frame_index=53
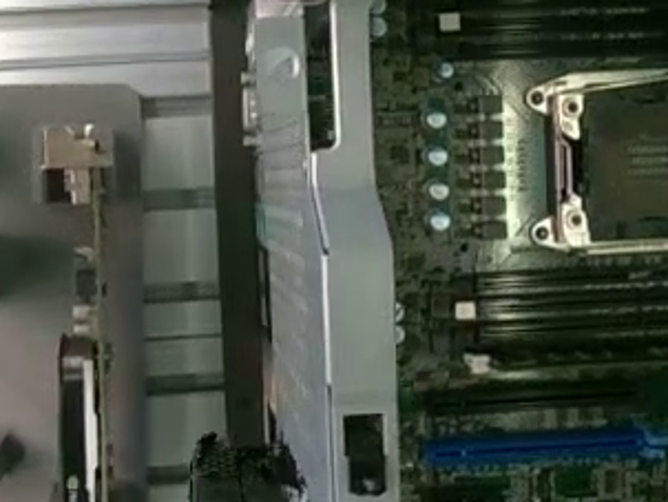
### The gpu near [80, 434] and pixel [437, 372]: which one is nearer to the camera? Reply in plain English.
Out of the gpu near [80, 434] and pixel [437, 372], closest to the camera is the gpu near [80, 434].

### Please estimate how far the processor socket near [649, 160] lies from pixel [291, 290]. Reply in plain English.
The 3D distance between the processor socket near [649, 160] and pixel [291, 290] comes to 7.4 inches.

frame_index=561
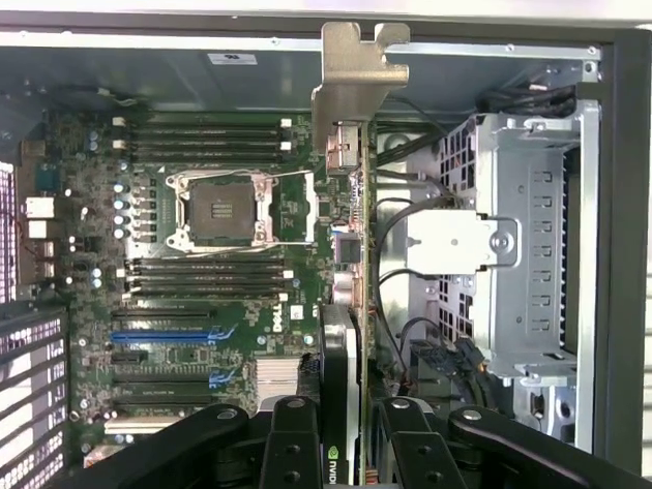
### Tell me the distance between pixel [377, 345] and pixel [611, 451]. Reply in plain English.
Measured in 3D, the distance from pixel [377, 345] to pixel [611, 451] is 7.7 inches.

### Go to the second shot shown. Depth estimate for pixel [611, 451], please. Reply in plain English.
The estimated depth of pixel [611, 451] from the camera is 9.5 inches.

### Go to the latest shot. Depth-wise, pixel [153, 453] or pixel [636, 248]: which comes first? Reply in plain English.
Of pixel [153, 453] and pixel [636, 248], the shallower in depth is pixel [153, 453].

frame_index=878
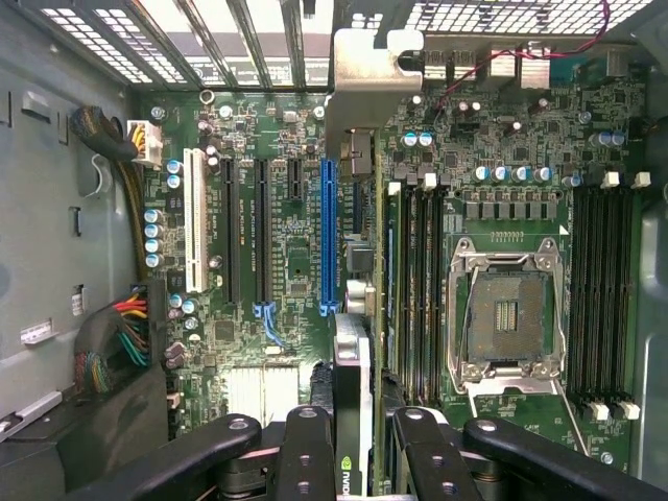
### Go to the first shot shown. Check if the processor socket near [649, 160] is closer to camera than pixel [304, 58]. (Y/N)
N

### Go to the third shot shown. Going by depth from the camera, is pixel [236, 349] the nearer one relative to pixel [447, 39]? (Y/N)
N

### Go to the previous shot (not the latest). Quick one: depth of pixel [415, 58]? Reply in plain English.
The depth of pixel [415, 58] is 9.7 inches.

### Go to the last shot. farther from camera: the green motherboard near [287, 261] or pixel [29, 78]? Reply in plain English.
Of the green motherboard near [287, 261] and pixel [29, 78], the one with the larger depth is the green motherboard near [287, 261].

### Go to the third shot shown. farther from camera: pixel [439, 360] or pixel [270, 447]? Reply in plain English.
Looking at pixel [439, 360] and pixel [270, 447], the one further back is pixel [439, 360].

